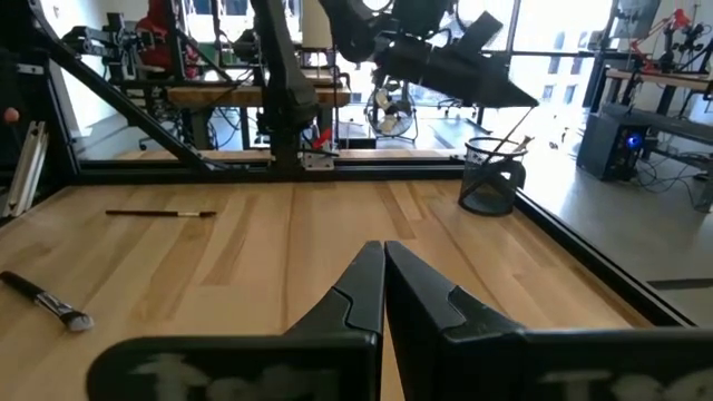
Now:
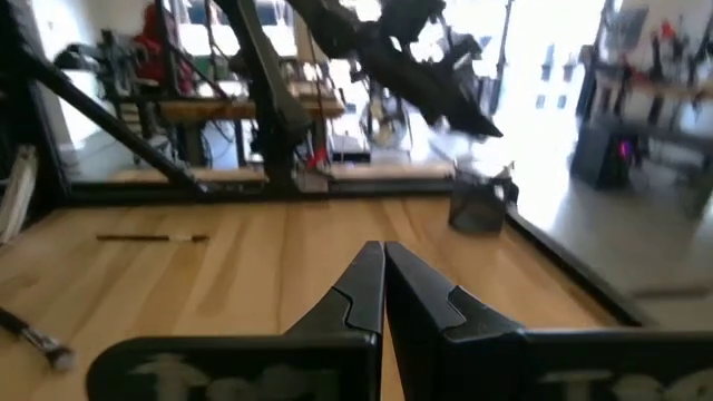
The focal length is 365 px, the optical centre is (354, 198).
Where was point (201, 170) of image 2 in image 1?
[207, 151]
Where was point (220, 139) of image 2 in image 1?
[225, 126]
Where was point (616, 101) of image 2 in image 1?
[626, 92]
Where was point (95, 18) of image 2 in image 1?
[100, 2]
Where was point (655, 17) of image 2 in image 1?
[669, 4]
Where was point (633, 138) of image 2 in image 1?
[642, 129]
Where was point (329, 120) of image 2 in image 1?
[334, 107]
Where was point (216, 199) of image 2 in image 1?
[223, 179]
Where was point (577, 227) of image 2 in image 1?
[584, 218]
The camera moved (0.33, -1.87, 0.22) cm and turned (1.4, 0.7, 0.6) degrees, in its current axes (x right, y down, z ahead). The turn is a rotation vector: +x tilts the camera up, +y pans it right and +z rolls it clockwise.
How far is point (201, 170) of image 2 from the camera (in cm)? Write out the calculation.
In image 1: (207, 151)
Lens distortion: small
Without the rotation = (207, 151) rotated by (-1.4, -0.7, -0.6) degrees = (202, 161)
Shift in y = 161 - 170 = -9 px, too small to triangulate
Depth by eye ≈ 76.1 cm
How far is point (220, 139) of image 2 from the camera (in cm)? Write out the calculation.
In image 1: (225, 126)
Lens distortion: small
Without the rotation = (225, 126) rotated by (-1.4, -0.7, -0.6) degrees = (220, 136)
Shift in y = 136 - 139 = -3 px, too small to triangulate
Depth by eye ≈ 211.1 cm
